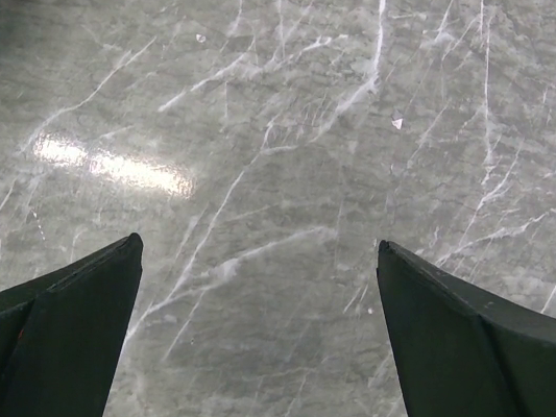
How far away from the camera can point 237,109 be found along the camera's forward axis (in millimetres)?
319

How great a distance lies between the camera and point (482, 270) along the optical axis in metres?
0.359

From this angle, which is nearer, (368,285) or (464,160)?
(368,285)

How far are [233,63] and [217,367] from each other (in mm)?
235

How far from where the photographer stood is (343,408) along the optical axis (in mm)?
327

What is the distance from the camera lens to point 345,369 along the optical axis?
32.8 cm

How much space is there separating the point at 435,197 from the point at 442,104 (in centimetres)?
8.3

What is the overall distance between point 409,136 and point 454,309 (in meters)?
0.287

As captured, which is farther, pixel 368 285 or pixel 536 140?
pixel 536 140

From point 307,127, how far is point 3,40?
232mm

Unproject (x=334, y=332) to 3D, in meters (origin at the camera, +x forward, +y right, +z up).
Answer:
(0.328, 0.045, -0.099)

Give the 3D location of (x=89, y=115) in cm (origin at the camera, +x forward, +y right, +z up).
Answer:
(29.5, -13.9, 6.9)

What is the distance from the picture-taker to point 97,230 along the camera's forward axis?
293 mm

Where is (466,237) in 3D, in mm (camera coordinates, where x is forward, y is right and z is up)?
(358, 165, -25)

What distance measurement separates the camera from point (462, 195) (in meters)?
0.359

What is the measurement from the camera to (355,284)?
0.333 m

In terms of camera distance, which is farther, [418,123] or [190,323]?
[418,123]

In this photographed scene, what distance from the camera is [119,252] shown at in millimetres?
129

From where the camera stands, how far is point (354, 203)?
33.6 cm

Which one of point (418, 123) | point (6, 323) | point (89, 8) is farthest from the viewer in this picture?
point (418, 123)

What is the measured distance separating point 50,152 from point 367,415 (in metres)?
0.316

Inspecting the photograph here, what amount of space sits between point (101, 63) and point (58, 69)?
0.030 m

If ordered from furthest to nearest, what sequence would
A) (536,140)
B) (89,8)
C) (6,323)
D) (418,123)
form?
(536,140)
(418,123)
(89,8)
(6,323)
